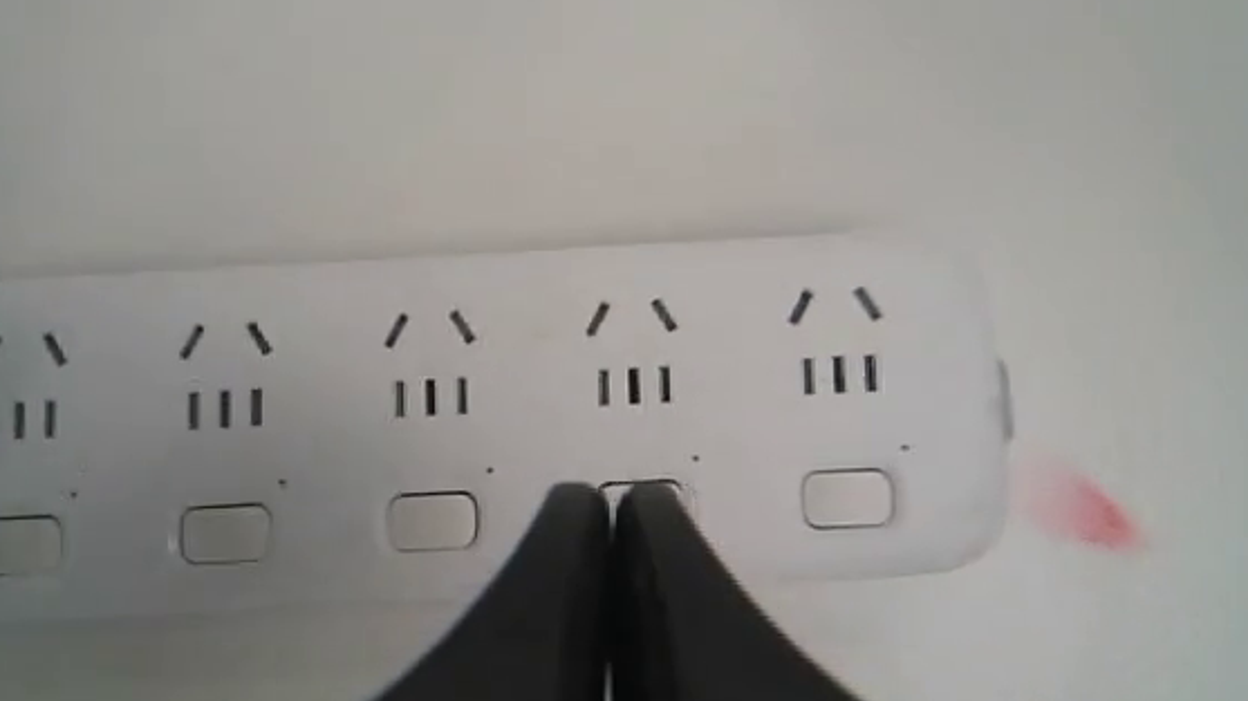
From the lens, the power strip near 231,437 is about 22.9 centimeters away.
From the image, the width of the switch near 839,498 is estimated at 1.1 centimeters.
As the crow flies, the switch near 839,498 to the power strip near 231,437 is 12.5 centimeters.
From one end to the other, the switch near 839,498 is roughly 1.8 centimeters.
